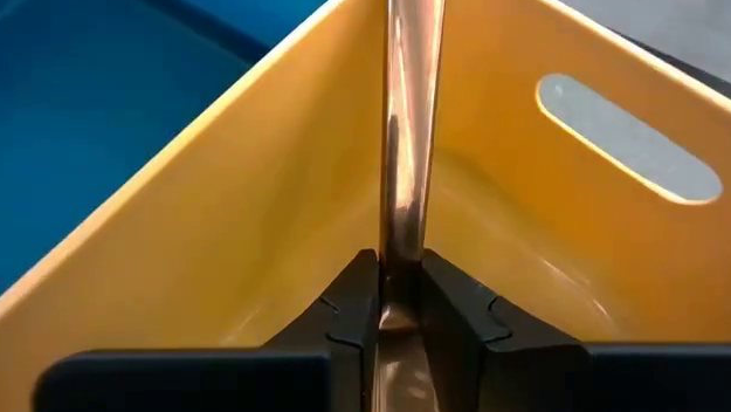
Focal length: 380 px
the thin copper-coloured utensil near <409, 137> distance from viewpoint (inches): 3.3
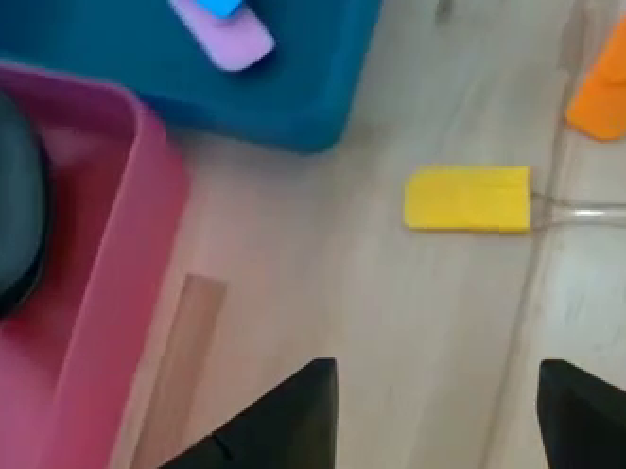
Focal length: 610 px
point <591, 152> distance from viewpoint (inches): 11.1
